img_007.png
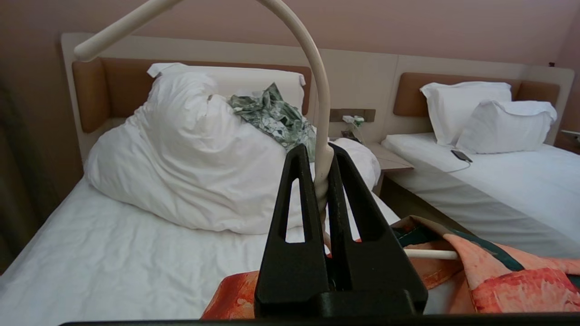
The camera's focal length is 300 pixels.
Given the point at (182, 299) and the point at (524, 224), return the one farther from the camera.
the point at (524, 224)
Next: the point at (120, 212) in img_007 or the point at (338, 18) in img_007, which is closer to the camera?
the point at (120, 212) in img_007
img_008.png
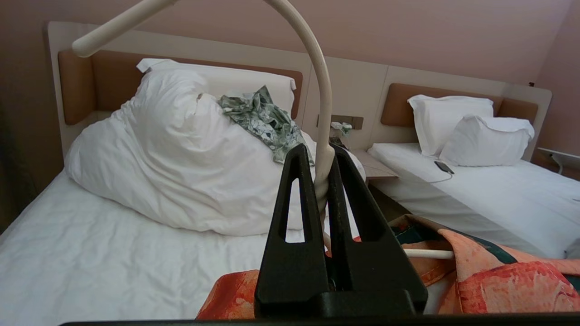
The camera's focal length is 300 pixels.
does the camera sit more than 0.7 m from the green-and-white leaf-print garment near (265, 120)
yes
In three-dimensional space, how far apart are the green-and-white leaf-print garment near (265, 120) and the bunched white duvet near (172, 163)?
about 0.33 m
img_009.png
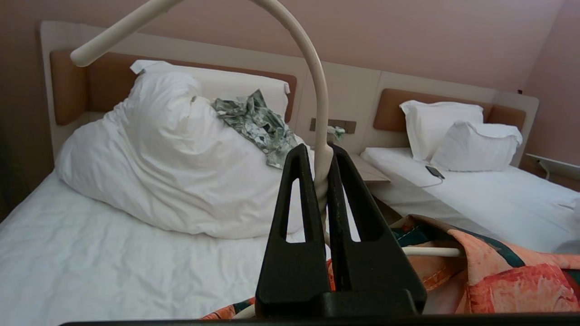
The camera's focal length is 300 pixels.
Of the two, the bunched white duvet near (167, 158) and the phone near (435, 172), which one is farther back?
the phone
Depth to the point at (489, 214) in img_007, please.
about 1.36 m
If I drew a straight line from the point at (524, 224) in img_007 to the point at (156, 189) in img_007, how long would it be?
about 1.44 m
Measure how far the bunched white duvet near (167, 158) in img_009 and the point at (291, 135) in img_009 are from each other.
about 0.41 m
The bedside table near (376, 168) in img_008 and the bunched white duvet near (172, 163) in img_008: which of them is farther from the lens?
the bedside table
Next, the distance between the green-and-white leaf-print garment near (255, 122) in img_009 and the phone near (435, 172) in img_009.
about 1.29 m
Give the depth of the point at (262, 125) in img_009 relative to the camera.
about 1.01 m
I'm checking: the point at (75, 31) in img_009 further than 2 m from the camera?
no
